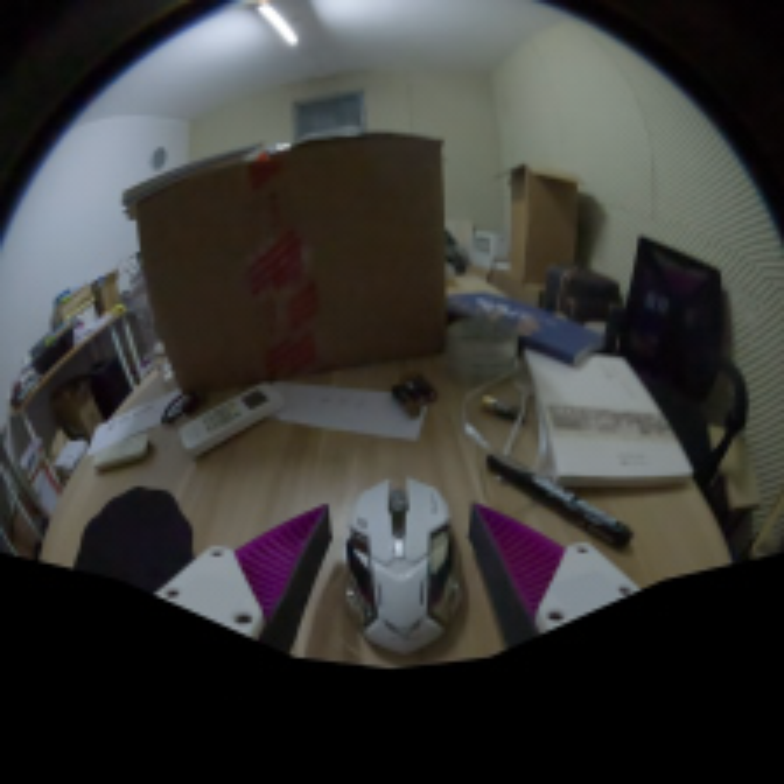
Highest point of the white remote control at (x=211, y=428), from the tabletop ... 19 millimetres
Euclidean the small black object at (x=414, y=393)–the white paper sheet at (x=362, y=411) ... 62 millimetres
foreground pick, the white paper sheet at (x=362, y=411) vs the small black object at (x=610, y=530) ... The small black object
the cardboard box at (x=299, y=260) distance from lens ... 334 millimetres
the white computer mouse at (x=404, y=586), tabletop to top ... 42 millimetres
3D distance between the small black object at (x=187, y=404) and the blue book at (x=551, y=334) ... 552 millimetres
